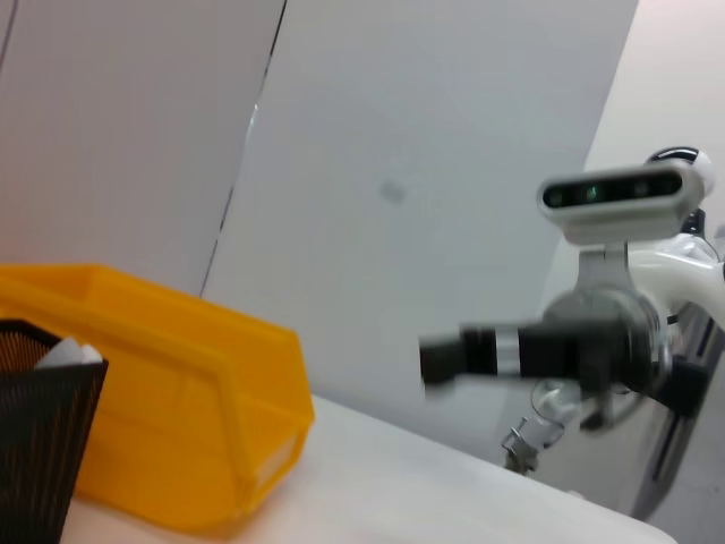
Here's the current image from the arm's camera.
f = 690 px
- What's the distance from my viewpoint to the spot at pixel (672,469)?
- 193.0 cm
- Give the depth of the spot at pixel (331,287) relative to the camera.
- 85.6 cm
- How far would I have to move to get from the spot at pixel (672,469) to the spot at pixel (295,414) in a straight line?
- 173.0 cm
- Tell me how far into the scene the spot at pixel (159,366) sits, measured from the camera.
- 41.6 cm
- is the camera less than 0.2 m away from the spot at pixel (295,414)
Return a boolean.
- False
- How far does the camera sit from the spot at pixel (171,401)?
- 41.6 cm
